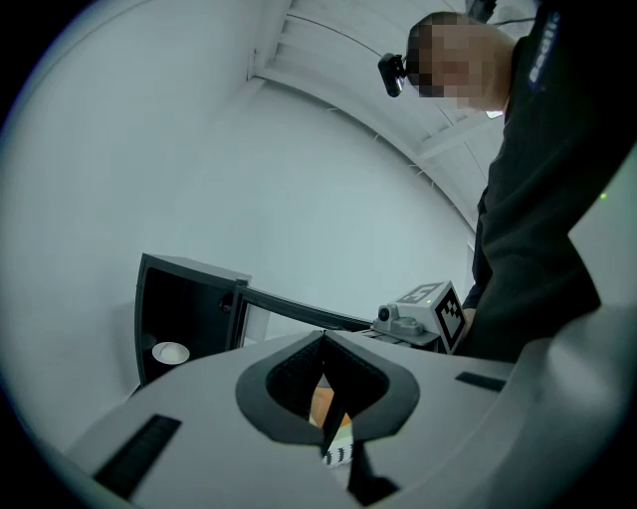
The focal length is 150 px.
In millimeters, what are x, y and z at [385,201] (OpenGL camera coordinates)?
(622, 518, -1322)

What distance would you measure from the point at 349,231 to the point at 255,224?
0.694 metres

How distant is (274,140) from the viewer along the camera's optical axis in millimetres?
959

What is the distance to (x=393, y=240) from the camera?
1331 mm

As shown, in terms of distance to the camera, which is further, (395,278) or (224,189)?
(395,278)

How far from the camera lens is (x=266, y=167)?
0.933 meters

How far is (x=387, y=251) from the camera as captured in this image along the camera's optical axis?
1297 millimetres

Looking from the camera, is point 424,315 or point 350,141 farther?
point 350,141

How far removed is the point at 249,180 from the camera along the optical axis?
0.888 meters

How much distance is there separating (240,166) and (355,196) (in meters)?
0.912

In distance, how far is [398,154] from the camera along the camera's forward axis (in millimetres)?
1464

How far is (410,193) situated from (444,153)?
75.7cm

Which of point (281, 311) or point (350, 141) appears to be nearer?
point (281, 311)

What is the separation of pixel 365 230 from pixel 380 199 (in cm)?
37.3

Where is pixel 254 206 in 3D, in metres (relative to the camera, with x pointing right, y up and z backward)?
(-0.427, 0.318, -0.898)

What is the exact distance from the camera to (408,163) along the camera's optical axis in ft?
4.987

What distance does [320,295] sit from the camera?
1.052 m

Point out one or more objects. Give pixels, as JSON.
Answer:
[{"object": "plate", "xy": [170, 353]}]
